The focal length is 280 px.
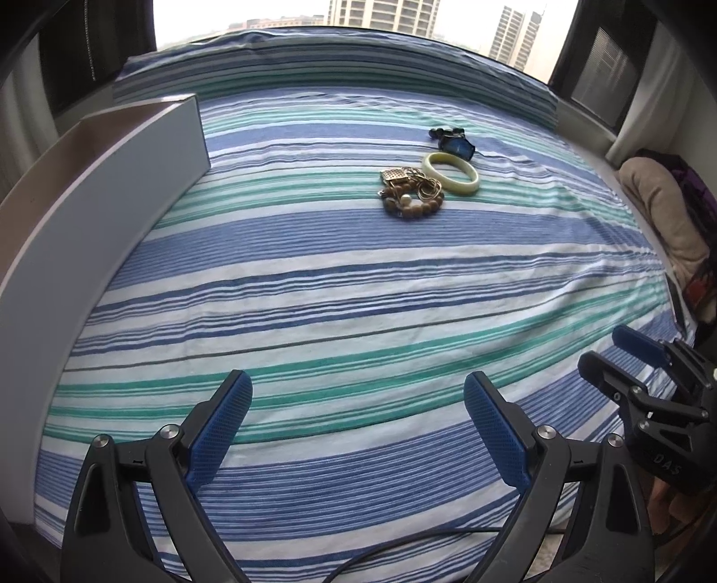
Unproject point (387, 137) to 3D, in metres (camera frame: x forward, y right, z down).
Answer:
(0.346, 0.045, -0.226)

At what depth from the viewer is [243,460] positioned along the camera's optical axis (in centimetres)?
13.8

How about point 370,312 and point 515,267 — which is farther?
point 515,267

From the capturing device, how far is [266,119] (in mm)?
349

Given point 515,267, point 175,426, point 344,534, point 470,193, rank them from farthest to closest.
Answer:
point 470,193
point 515,267
point 344,534
point 175,426

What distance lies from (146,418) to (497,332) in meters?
0.274

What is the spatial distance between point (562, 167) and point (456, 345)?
1.775ft

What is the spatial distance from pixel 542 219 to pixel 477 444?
0.298 meters

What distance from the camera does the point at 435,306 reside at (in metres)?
0.211

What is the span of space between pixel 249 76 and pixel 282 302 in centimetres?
52.6

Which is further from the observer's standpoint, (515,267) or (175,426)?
(515,267)

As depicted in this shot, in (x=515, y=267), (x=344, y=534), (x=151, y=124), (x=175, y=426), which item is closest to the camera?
(x=175, y=426)

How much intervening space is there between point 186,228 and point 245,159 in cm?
12.1

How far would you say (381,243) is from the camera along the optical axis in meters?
0.238

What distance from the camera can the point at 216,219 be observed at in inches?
9.16

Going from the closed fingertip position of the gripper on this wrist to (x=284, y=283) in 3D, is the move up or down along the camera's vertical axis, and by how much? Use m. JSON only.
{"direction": "up", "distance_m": 0.045}

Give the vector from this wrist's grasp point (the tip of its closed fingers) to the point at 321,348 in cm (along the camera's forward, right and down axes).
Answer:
(5.3, -2.3, 0.0)

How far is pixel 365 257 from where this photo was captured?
228 millimetres

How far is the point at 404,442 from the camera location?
15.6 centimetres

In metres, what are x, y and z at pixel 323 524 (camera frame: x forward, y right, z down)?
(0.123, -0.019, 0.136)

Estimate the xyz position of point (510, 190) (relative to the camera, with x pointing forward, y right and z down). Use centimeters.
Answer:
(32.2, 21.5, -14.7)

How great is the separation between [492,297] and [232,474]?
24.1cm

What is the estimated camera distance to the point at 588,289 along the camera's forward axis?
248 millimetres

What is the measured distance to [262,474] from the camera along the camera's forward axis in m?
0.136

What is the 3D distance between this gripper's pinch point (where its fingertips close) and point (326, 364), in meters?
0.052

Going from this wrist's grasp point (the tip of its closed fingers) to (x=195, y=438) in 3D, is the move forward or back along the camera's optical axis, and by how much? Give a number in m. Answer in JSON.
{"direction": "back", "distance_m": 0.064}

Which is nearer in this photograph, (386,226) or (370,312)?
(370,312)
